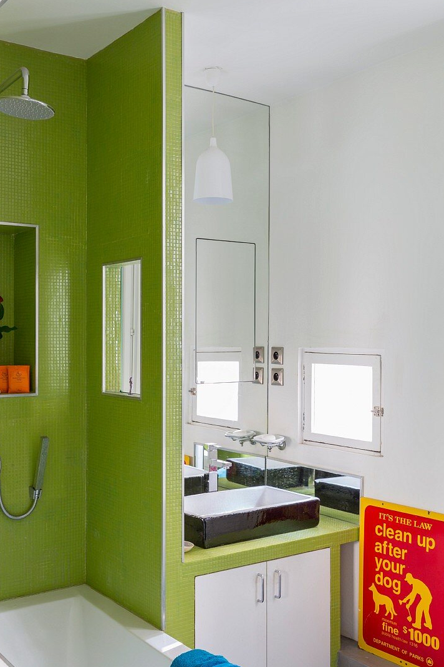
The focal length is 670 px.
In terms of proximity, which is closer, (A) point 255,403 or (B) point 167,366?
(B) point 167,366

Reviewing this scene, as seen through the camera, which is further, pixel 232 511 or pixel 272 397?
pixel 272 397

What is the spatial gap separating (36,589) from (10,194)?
1689mm

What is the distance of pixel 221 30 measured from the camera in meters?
2.65

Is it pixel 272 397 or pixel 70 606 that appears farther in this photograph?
pixel 272 397

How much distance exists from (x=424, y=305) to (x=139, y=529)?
147 cm

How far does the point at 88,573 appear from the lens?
9.85 ft

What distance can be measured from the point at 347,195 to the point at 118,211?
1075mm

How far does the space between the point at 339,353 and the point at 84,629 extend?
5.36ft

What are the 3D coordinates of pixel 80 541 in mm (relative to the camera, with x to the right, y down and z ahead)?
(-636, 933, 3004)

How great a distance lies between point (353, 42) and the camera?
2.77 m

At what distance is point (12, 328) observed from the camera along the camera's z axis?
289 cm

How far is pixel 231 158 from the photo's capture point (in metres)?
3.27

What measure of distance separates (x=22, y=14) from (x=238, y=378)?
6.01 ft

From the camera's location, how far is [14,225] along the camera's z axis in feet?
9.19

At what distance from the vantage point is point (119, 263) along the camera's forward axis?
111 inches

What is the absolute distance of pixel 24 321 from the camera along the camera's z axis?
116 inches

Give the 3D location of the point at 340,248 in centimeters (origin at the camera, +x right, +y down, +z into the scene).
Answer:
(56, -40, 316)

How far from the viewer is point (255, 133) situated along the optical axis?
3432 millimetres

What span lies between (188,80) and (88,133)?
1.74ft

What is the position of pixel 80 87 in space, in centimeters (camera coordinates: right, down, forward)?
(-64, -111, 303)
